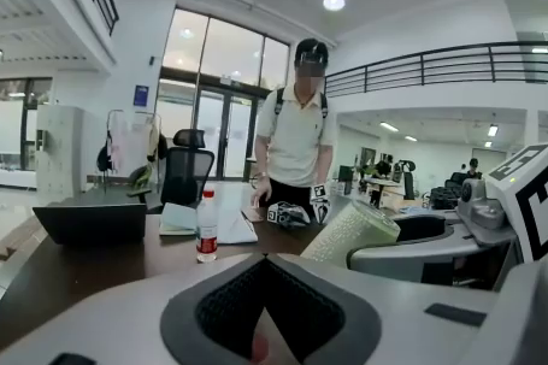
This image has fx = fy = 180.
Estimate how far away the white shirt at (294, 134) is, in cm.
104.1
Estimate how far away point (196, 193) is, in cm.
147.8
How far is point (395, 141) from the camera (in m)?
4.762
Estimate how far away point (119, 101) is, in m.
2.918
